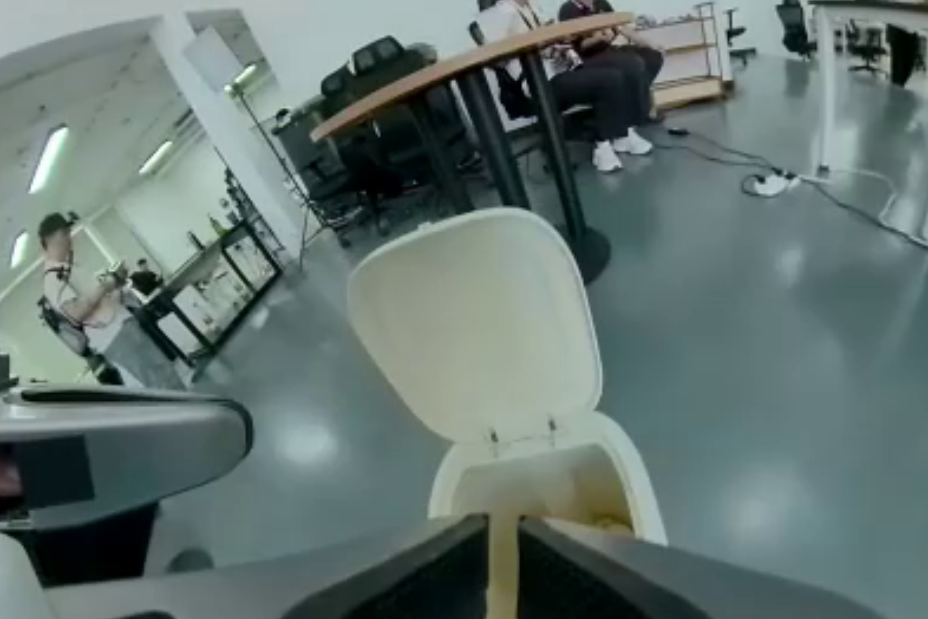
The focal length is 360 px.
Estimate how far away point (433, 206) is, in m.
2.30
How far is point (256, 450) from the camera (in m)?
1.20
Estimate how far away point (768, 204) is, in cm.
112.9
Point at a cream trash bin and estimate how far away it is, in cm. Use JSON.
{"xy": [475, 317], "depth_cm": 28.7}
